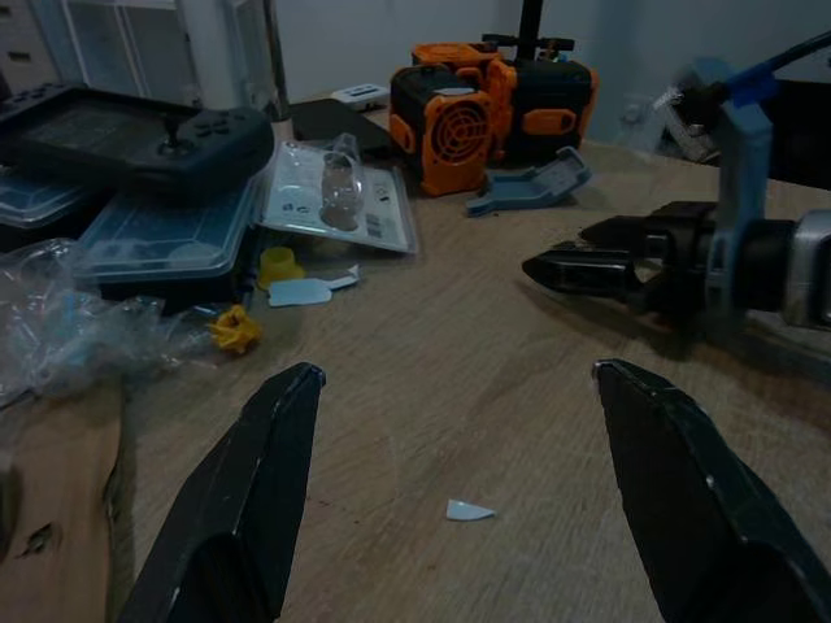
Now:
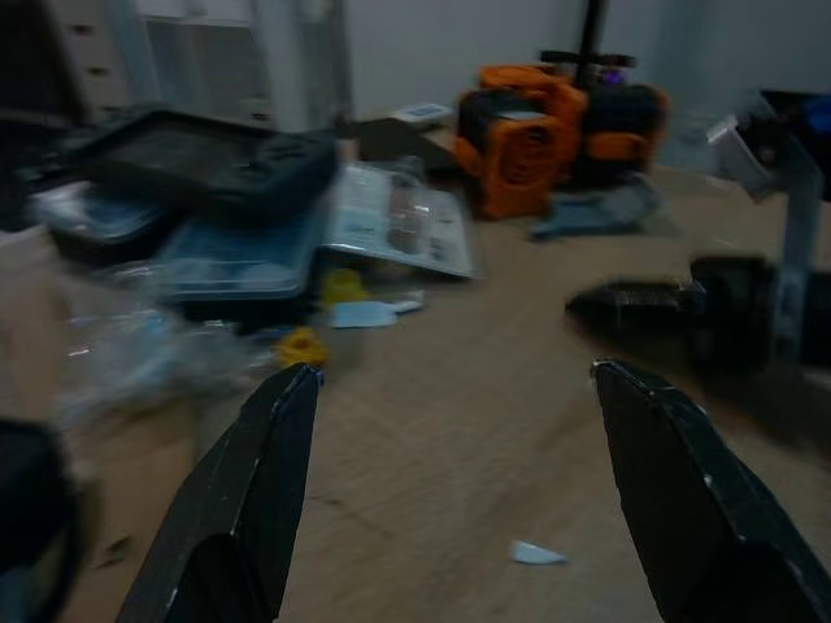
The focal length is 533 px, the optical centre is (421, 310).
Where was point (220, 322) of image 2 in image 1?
[147, 303]
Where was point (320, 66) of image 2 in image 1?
[247, 43]
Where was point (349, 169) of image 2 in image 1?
[284, 149]
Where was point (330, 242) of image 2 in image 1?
[263, 220]
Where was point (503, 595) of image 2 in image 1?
[436, 551]
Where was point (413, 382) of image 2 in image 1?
[349, 355]
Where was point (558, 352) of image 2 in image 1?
[493, 320]
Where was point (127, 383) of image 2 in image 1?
[47, 368]
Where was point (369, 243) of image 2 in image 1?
[304, 221]
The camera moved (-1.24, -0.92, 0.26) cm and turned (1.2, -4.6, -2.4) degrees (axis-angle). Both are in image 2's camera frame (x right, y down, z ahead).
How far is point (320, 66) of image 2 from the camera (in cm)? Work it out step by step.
In image 1: (247, 43)
Lens distortion: small
Without the rotation = (247, 43) rotated by (-1.2, 4.6, 2.4) degrees = (305, 56)
Shift in x = 305 - 320 = -15 px
Pixels from centre = 305 - 421 = -116 px
Depth = (focal length * move right - pixels from centre * move ahead) / shift = (533 * (-1.24) - (-116) * 0.26) / (-15) = (-660.92 - (-30.16)) / (-15) = -630.76 / (-15) = 42.1 cm
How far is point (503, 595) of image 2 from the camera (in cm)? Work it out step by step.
In image 1: (436, 551)
Lens distortion: small
Without the rotation = (436, 551) rotated by (-1.2, 4.6, 2.4) degrees = (469, 567)
Shift in x = 469 - 503 = -34 px
Pixels from centre = 469 - 421 = 48 px
Depth = (focal length * move right - pixels from centre * move ahead) / shift = (533 * (-1.24) - 48 * 0.26) / (-34) = (-660.92 - 12.48) / (-34) = -673.4 / (-34) = 19.8 cm
